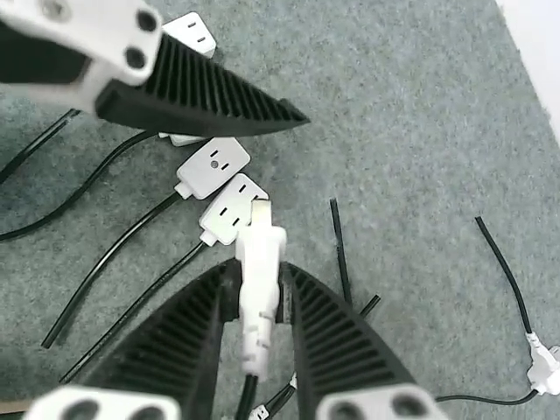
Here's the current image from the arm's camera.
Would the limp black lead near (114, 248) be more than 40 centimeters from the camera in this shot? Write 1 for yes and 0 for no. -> 0
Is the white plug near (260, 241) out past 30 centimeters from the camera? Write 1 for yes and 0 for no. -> 0
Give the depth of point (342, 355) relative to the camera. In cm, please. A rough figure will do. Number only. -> 9
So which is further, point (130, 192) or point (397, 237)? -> point (397, 237)
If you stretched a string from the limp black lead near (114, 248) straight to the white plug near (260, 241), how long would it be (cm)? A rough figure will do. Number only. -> 17
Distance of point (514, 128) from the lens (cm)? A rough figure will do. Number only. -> 41
